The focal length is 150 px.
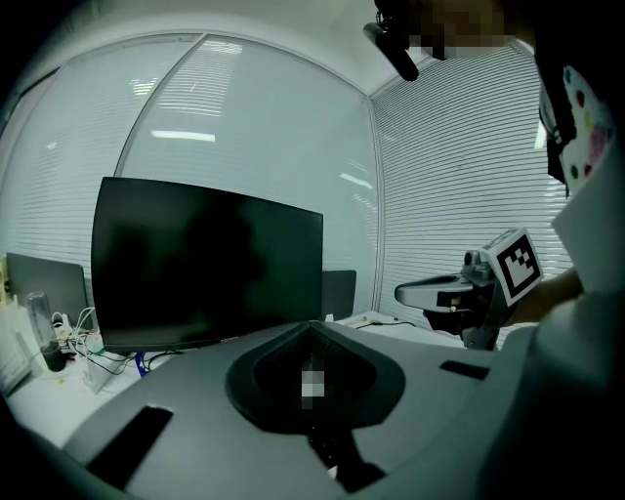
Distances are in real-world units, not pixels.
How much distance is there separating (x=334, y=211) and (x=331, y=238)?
5.33 inches

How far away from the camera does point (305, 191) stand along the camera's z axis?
0.619 m

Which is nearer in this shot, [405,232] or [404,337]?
[404,337]

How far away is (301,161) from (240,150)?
0.262 metres

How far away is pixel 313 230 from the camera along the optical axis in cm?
50.0

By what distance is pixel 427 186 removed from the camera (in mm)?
628

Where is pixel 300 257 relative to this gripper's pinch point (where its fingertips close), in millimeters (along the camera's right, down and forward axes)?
(-44, -27, 348)

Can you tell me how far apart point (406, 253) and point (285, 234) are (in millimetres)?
671

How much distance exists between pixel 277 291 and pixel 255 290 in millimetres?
67

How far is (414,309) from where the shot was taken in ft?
2.137

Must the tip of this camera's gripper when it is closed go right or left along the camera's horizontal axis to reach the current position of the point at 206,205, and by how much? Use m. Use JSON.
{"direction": "left", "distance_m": 0.246}

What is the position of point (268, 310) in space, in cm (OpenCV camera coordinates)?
(-12.0, 16.8, 37.8)

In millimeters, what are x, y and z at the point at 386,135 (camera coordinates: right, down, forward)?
(530, -813, 831)

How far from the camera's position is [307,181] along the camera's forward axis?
0.622 meters

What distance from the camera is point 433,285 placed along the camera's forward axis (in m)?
0.143

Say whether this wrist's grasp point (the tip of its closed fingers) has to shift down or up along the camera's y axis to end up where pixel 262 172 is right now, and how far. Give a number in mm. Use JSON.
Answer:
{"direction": "up", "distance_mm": 356}

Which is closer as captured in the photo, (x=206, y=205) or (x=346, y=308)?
(x=206, y=205)

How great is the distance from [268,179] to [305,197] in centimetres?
17.4

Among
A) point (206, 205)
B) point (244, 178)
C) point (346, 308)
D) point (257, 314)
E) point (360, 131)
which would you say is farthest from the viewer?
point (360, 131)

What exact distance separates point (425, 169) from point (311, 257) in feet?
2.582

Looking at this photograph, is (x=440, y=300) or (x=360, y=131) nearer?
(x=440, y=300)

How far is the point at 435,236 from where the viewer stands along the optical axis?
601 mm

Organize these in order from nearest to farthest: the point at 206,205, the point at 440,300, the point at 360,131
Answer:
1. the point at 440,300
2. the point at 206,205
3. the point at 360,131

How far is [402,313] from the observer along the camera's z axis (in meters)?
0.702

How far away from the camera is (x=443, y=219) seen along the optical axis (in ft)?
1.843

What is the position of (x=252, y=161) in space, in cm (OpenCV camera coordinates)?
(-23.3, -34.3, 50.5)

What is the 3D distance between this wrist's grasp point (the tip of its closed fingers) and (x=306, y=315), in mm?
396
